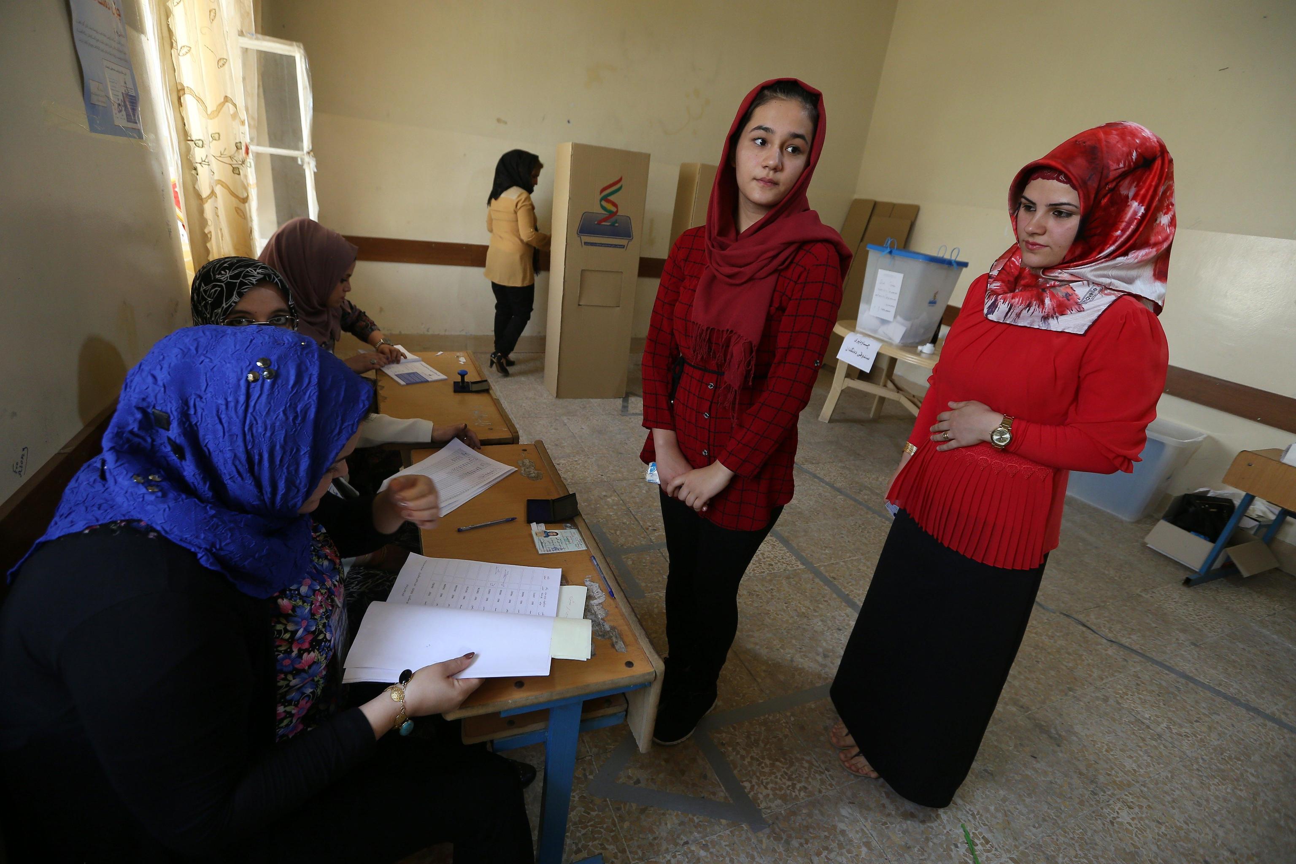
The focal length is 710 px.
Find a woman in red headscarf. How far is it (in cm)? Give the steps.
Location: (1008, 455)
Endpoints: (884, 776), (1138, 128)
Size in the image = sqrt((1138 - 884)^2 + (776 - 128)^2) = 696 px
Actual size ≈ 149.7 cm
Distance = focal length * actual size / size in the image = 710 * 149.7 / 696 = 152.7 cm
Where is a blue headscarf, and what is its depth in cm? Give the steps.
Location: (223, 451)
Endpoints: (11, 575), (350, 371)
Size in the image = sqrt((350 - 11)^2 + (575 - 371)^2) = 396 px
Actual size ≈ 55.6 cm
Distance = focal length * actual size / size in the image = 710 * 55.6 / 396 = 99.7 cm
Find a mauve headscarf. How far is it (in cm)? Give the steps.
Location: (752, 257)
Endpoints: (729, 394), (801, 83)
Size in the image = sqrt((801 - 729)^2 + (394 - 83)^2) = 319 px
Actual size ≈ 67.3 cm
Distance = focal length * actual size / size in the image = 710 * 67.3 / 319 = 149.8 cm
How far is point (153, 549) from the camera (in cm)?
94.4
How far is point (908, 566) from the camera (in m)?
1.755
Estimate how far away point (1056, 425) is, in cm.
145.1
